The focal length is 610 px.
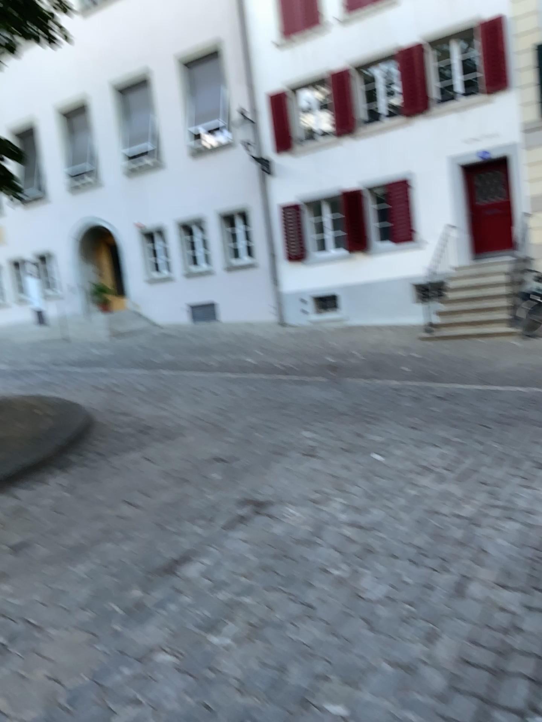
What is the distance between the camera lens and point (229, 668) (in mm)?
2086

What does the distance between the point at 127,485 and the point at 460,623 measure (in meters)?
2.54

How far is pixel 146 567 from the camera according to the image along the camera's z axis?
2.89m

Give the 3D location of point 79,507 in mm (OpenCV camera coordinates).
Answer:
(-1188, 964, 3773)

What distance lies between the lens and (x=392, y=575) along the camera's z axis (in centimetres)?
268

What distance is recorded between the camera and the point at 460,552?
2.87 m

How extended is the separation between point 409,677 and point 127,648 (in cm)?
101

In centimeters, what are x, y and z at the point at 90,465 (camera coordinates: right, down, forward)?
(-139, 87, 469)

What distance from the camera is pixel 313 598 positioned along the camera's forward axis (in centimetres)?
252

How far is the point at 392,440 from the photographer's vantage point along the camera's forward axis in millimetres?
4953

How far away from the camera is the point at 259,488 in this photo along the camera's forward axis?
3.97 metres

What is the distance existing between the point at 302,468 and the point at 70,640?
2.28 meters

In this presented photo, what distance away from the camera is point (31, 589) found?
2.76 metres

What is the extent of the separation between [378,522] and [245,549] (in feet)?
2.51

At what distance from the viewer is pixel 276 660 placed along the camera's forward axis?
2.12 m

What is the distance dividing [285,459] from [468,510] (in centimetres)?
156

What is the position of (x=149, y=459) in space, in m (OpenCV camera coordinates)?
(-0.94, 0.84, 4.76)
